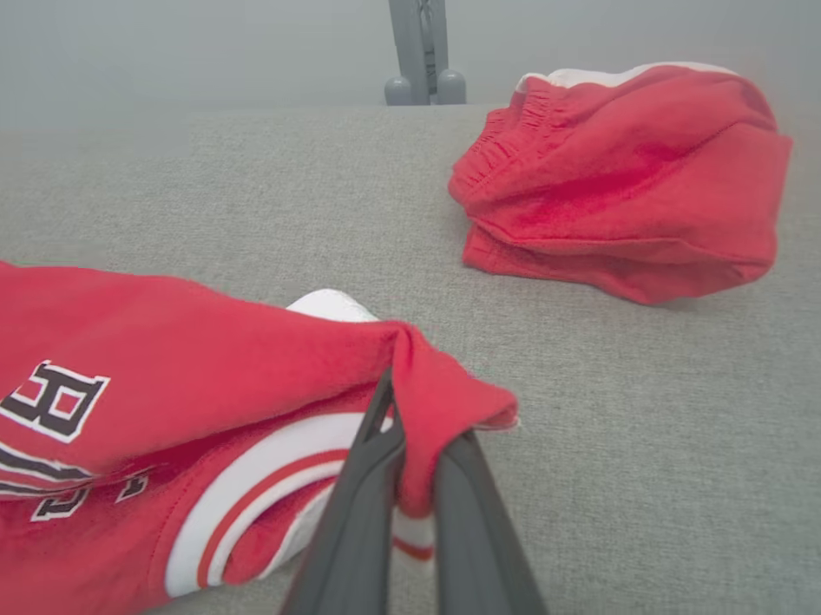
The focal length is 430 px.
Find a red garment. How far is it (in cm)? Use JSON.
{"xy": [617, 179], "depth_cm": 19.2}
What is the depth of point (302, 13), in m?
0.532
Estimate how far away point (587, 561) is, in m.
0.153
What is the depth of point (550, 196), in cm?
19.7
